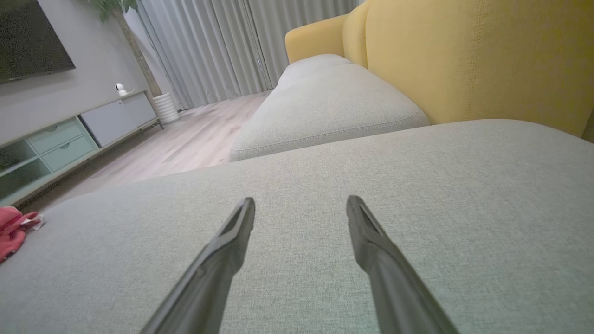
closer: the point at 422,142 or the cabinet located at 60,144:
the point at 422,142
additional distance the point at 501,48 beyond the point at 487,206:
20.5 cm
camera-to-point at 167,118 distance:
301.8 cm
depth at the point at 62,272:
27.0 cm
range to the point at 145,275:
23.3 cm
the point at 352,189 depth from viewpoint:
27.3 cm
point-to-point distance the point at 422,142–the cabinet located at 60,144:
246.1 cm
